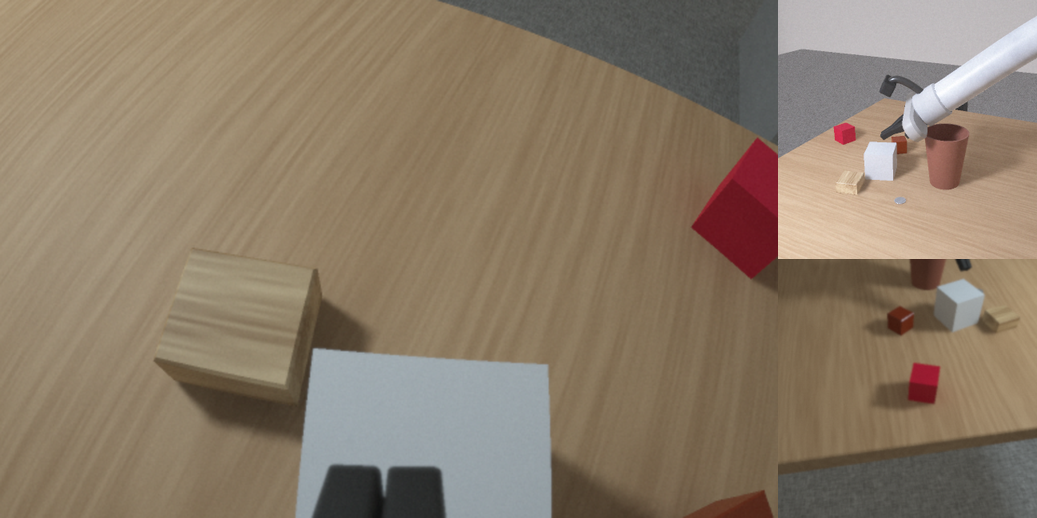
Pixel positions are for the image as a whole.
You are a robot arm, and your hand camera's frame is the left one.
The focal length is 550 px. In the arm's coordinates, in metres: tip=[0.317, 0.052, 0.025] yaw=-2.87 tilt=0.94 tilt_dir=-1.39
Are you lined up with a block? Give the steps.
Block: at (241, 326)
Spot straight below the gripper: (383, 503)
Error right in the picture ≈ -0.045 m
Error up in the picture ≈ 0.053 m
Picture right, in the arm's axes = (cos(yaw), sin(yaw)) = (cos(-2.87), sin(-2.87)) = (-0.963, -0.268)
Picture up, in the arm's axes = (-sin(yaw), cos(yaw)) = (0.268, -0.963)
Move = error right × picture right + error up × picture up = -0.045 × (-0.963, -0.268) + 0.053 × (0.268, -0.963) = (0.058, -0.039) m
Target = tip + move = (0.317, 0.052) + (0.058, -0.039) = (0.375, 0.013) m
Distance to move = √(0.058² + (-0.039)²) = 0.070 m
Lined up (within 0.02 m)? 0.070 ≥ 0.02, so no
